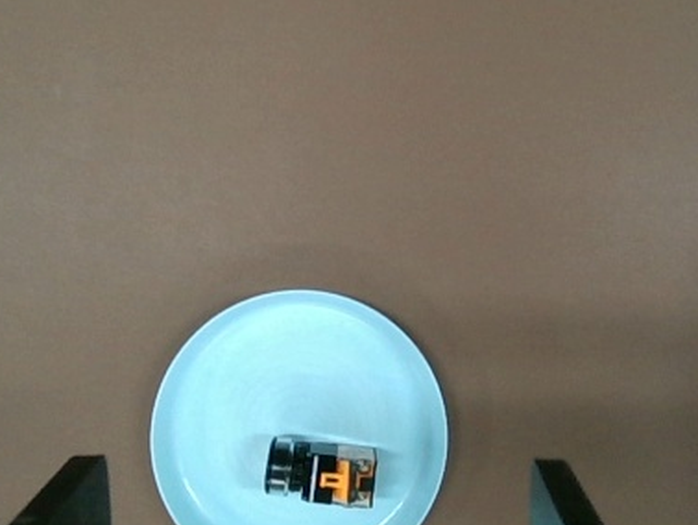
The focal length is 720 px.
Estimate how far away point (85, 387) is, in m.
0.463
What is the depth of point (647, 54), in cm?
47.7
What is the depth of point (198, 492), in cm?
45.7
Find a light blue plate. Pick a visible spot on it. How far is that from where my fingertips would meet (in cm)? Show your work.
Where the fingertips would meet: pixel (319, 498), depth ≈ 16.4 cm
Light blue plate: pixel (290, 363), depth ≈ 46.3 cm
Ahead = object depth − fingertip depth = 46.3 − 16.4 = 29.9 cm
Right of the fingertips ≈ -3.7 cm
Down from the fingertips ≈ 2.5 cm
Straight-line distance = √(ahead² + right² + down²) = √(29.9² + (-3.7)² + 2.5²) = 30.2 cm
